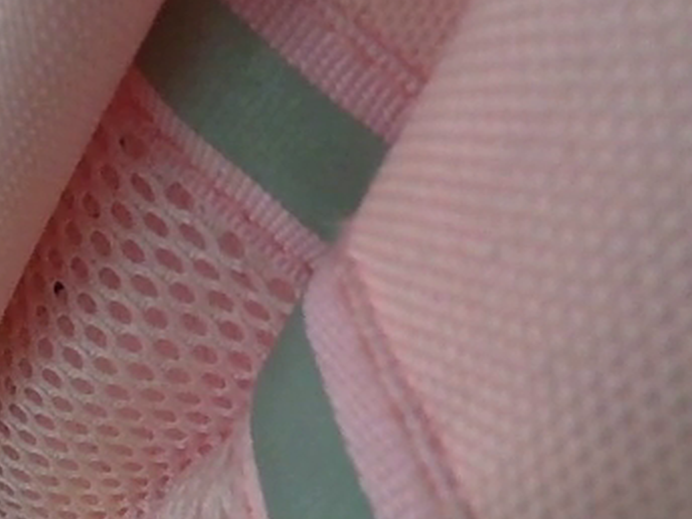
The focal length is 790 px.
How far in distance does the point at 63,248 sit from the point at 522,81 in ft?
0.173

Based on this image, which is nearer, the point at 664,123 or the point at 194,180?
the point at 664,123

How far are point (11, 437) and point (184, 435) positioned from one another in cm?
2.2

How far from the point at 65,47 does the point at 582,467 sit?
0.168 feet

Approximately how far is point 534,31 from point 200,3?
36 mm

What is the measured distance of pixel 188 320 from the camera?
0.084 metres

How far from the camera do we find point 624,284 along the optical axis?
0.045 m

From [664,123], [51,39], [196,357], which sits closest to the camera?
[664,123]

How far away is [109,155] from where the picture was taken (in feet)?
0.257

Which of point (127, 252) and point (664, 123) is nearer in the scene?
point (664, 123)

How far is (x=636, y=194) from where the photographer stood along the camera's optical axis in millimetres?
45

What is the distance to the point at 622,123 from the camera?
0.148ft

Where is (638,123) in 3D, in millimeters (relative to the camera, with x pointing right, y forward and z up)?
(16, 45, 7)

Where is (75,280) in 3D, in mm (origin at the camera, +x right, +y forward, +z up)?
(-29, 83, -2)

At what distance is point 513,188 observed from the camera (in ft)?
0.159

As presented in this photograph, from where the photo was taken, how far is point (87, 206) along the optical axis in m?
0.080

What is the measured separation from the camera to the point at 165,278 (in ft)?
0.267

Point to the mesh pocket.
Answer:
(97, 351)
